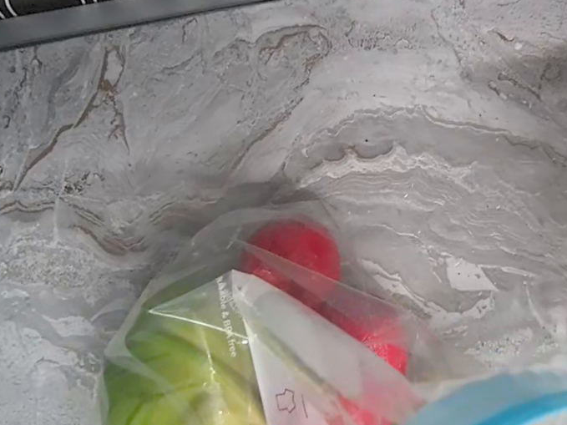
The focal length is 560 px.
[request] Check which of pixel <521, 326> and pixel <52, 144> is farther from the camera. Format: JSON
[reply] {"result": "pixel <52, 144>"}
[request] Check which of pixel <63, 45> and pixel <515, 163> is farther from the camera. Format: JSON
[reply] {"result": "pixel <63, 45>"}
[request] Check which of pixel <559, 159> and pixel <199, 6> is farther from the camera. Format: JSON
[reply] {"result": "pixel <199, 6>"}
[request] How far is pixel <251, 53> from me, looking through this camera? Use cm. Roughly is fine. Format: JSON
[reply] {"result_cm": 42}
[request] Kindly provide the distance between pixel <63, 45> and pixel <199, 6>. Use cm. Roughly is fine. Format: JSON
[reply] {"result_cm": 10}
